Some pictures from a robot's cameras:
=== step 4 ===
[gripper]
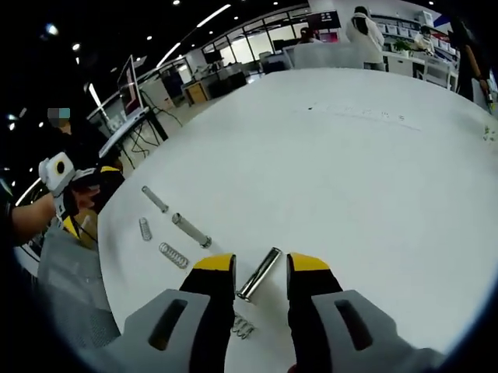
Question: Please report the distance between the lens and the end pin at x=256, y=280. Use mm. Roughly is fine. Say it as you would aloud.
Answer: One hundred thirty-one millimetres

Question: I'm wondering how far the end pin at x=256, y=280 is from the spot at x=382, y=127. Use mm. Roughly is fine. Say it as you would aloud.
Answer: Three hundred fifteen millimetres

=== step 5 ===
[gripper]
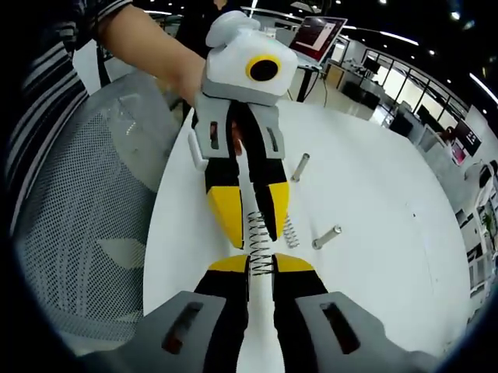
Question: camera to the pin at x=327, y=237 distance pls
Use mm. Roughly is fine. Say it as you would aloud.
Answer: One hundred eighty-six millimetres

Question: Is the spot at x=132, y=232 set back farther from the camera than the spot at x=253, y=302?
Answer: Yes

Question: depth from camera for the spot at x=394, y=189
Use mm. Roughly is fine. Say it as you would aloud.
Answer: Three hundred thirty millimetres

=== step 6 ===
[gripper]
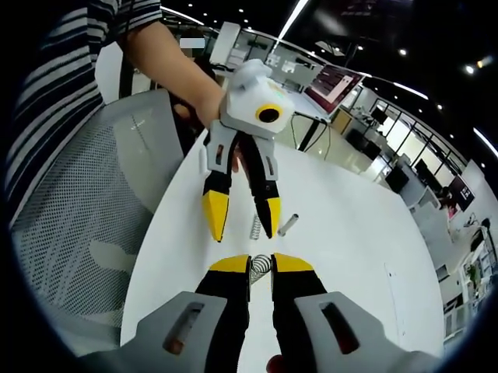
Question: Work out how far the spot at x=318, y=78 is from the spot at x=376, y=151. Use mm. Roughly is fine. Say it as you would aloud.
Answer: Four thousand five hundred fifty-seven millimetres

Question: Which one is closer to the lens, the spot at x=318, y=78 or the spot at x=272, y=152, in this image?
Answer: The spot at x=272, y=152

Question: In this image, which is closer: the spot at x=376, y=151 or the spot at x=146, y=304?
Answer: The spot at x=146, y=304

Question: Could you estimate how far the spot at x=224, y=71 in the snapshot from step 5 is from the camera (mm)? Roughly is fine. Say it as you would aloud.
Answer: One hundred one millimetres

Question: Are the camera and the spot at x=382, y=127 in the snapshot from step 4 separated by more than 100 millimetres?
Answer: Yes

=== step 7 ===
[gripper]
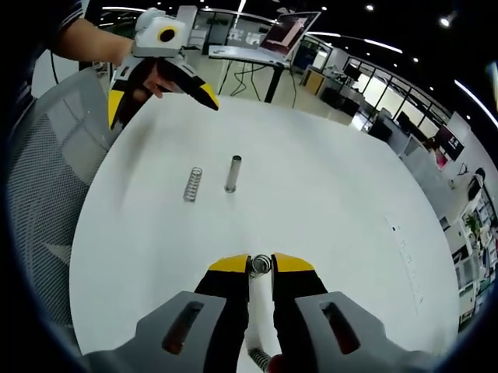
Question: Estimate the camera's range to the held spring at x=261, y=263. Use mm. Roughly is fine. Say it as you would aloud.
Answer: One hundred twenty-one millimetres

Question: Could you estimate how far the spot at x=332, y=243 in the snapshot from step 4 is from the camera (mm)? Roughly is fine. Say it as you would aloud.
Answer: One hundred thirty-eight millimetres

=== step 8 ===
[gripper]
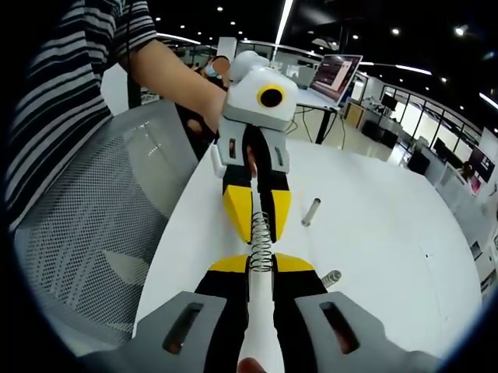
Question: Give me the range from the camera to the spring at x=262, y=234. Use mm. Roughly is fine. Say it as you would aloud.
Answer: One hundred thirty-three millimetres

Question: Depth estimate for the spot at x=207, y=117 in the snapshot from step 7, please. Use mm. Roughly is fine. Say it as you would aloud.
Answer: Three hundred fifty-three millimetres

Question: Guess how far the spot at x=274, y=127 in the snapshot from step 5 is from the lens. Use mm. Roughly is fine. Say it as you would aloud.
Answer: One hundred fifty millimetres

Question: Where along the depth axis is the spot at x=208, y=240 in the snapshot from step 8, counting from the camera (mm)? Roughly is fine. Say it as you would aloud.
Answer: Two hundred thirty millimetres

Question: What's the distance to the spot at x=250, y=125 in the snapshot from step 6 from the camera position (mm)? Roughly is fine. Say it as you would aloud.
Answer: One hundred eighty-two millimetres

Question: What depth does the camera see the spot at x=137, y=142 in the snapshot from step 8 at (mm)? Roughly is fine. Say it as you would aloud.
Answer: Two hundred twenty-nine millimetres

